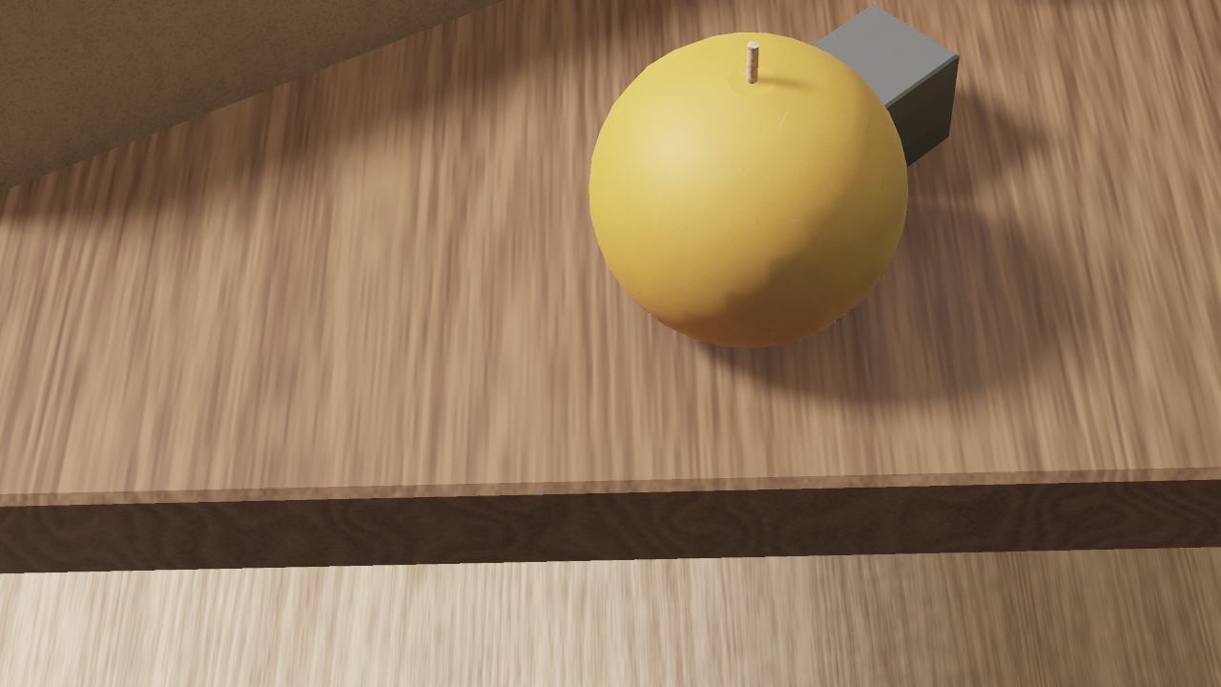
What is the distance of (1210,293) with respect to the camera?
51.4cm

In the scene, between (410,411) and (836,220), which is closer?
(836,220)

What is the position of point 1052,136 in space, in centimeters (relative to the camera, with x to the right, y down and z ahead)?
(11.4, -5.3, 55.1)

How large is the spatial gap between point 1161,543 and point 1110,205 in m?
0.089

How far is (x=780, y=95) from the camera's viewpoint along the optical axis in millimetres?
464

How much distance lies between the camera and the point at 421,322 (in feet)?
1.684

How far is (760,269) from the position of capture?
462 millimetres

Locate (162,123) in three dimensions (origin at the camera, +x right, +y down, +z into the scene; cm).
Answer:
(-11.7, -5.8, 55.9)

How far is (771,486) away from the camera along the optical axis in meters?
0.480

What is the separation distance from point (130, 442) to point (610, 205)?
0.124 m

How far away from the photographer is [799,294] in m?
0.467

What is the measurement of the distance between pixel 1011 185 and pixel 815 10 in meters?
0.083

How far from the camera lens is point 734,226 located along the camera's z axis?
0.458m

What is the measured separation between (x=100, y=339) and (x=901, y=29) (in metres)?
0.212

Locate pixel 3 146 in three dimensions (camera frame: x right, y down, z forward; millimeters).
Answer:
(-153, -50, 537)

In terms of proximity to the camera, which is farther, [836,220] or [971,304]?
[971,304]

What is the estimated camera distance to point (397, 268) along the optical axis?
52.5 centimetres

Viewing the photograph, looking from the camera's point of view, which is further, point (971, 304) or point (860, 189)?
point (971, 304)

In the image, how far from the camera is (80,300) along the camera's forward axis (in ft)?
1.708

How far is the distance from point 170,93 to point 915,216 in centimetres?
19.5

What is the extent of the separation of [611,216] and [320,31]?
0.131 m
